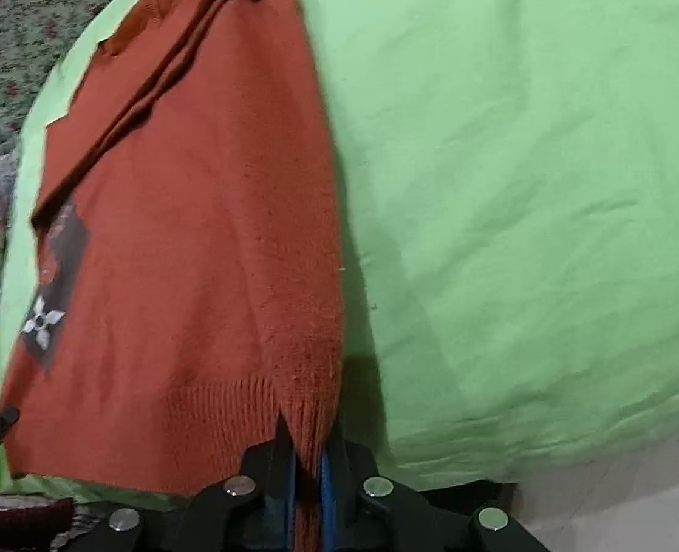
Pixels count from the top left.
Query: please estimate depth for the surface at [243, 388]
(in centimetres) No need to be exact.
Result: 15 centimetres
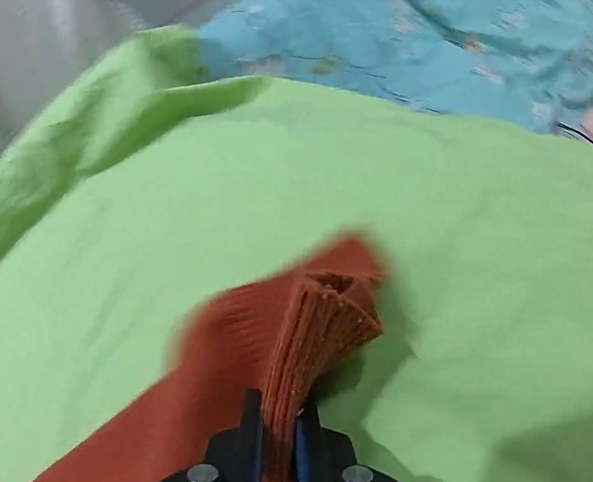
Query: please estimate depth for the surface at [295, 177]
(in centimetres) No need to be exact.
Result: 22 centimetres
